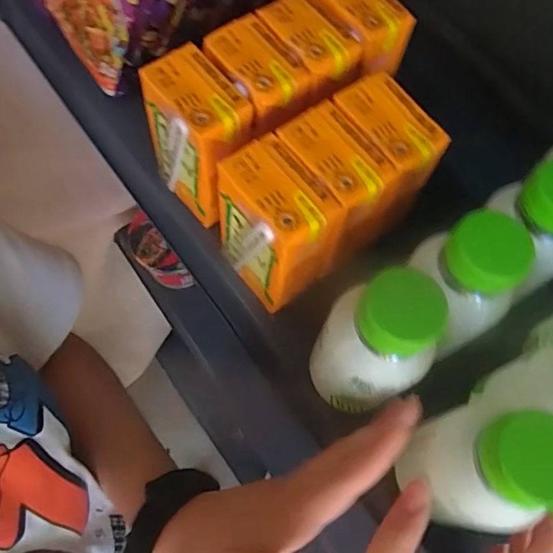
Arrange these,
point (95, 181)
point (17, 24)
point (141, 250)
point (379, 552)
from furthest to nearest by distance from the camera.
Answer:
point (141, 250)
point (95, 181)
point (17, 24)
point (379, 552)

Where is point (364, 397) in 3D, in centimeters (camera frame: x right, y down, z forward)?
(5.0, 7.0, 29.0)

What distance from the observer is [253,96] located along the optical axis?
0.31 meters

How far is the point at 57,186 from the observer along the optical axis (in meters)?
0.74

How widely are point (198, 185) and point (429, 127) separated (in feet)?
0.51

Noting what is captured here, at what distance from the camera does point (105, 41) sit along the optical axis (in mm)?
394

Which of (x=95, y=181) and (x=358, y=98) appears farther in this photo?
(x=95, y=181)

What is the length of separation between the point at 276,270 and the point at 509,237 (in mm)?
126

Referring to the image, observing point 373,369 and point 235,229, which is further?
point 235,229

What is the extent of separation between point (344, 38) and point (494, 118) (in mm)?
269

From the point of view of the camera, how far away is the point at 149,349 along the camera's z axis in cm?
123.3

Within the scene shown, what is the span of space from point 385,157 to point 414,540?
0.20 m

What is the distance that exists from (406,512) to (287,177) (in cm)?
18.6

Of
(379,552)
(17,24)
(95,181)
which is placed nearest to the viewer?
(379,552)

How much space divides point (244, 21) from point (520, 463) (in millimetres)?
299

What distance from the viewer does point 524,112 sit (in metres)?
0.51

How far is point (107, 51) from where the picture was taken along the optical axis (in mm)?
398

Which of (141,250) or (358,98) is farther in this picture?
(141,250)

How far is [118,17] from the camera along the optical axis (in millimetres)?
373

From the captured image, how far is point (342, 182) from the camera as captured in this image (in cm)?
28.5

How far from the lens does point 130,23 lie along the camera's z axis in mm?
368

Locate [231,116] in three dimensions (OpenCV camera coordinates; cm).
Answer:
(-2.6, -9.5, 29.9)

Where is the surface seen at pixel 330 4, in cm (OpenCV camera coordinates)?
(3.6, -18.3, 33.9)
